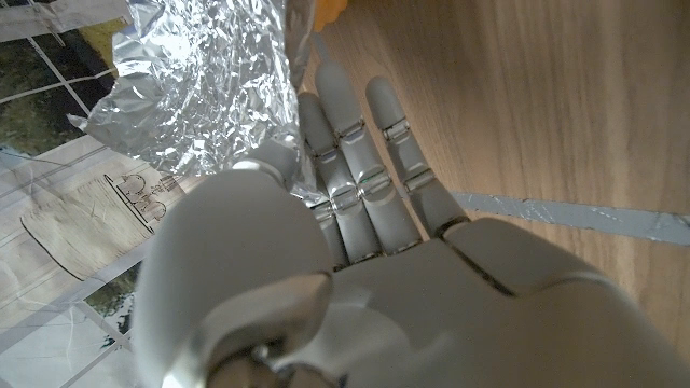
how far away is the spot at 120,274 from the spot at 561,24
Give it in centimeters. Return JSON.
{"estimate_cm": 57.1}
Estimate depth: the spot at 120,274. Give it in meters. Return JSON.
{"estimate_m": 0.387}
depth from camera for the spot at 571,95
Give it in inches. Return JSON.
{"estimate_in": 5.3}
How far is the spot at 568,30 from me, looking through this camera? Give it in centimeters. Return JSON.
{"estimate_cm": 12.4}
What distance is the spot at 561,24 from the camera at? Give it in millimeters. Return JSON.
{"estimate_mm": 125}
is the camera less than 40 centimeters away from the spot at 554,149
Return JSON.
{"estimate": true}
